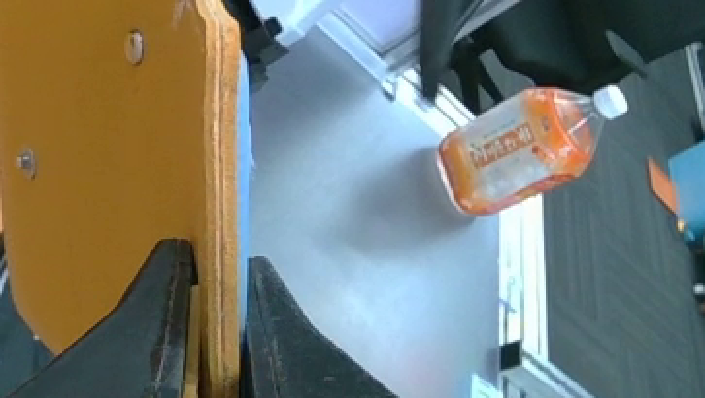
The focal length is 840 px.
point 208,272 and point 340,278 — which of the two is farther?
point 340,278

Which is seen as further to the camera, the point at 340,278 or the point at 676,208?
the point at 676,208

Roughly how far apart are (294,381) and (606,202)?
3.63 m

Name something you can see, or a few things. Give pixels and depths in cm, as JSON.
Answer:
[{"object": "card holder", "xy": [107, 154], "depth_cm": 15.9}]

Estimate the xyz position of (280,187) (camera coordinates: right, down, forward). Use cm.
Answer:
(-6.8, -1.1, 76.3)

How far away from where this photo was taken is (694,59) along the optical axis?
5.35 metres

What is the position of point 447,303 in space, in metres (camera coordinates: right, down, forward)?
(0.092, 0.105, 0.889)

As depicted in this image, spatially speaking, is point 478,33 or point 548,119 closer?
point 548,119

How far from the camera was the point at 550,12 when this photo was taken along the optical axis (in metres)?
2.60

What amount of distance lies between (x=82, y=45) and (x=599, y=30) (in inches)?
100.56

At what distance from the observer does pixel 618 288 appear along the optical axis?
3311 mm

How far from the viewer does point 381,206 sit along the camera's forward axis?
2.860ft

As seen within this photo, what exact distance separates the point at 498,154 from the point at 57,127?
77.9 centimetres

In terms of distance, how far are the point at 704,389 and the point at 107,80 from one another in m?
3.67

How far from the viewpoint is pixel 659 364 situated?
10.770 ft

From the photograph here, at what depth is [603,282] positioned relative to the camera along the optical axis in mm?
3239

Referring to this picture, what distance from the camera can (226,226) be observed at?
12.6cm

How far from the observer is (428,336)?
0.84m
